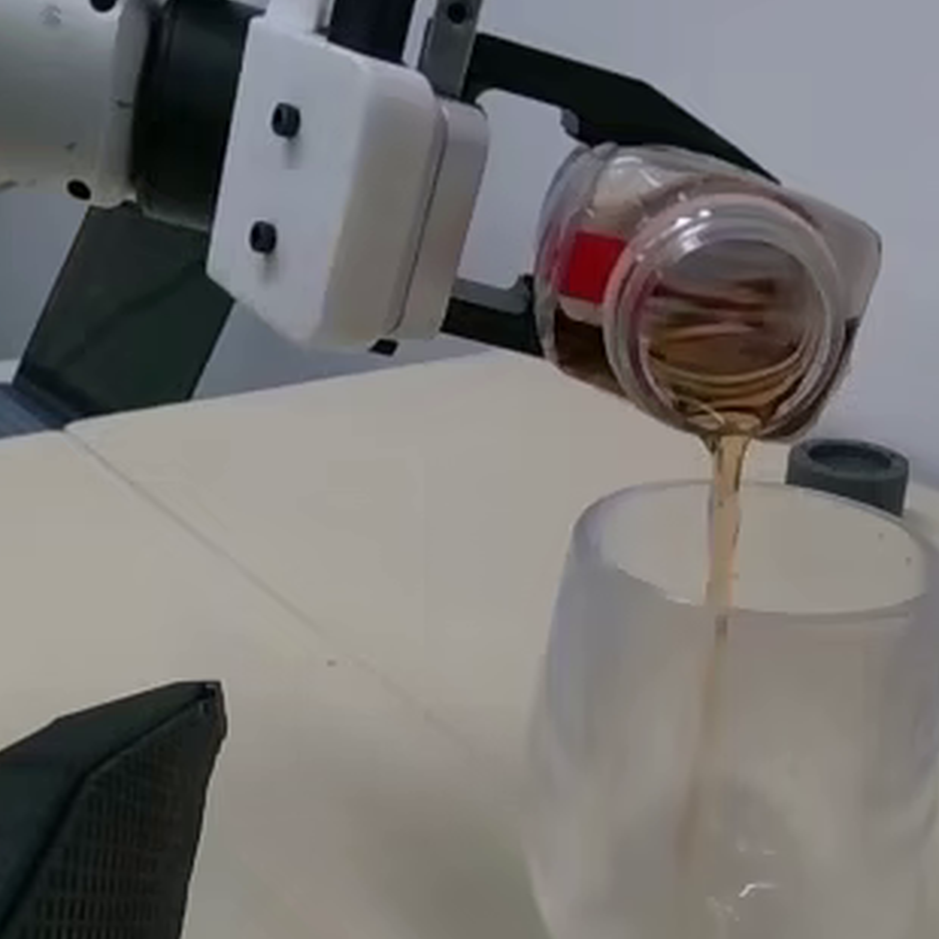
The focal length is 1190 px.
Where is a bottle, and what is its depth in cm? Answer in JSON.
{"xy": [698, 289], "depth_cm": 19.1}
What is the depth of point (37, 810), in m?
0.072
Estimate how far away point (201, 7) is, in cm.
22.8
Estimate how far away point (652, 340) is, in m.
0.195
